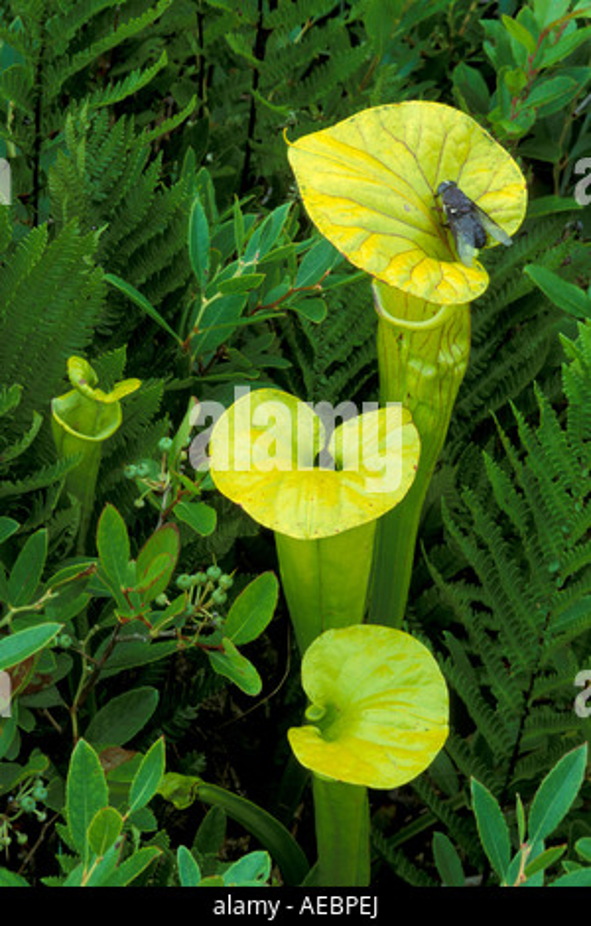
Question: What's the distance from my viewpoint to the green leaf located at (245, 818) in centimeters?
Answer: 50.2 centimetres.

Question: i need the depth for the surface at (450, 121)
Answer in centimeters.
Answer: 49.2 centimetres.

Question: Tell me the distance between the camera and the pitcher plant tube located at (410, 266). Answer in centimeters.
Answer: 45.8 centimetres.

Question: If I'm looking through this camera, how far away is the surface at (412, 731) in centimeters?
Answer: 44.0 centimetres.

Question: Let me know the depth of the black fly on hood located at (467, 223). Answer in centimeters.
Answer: 47.2 centimetres.

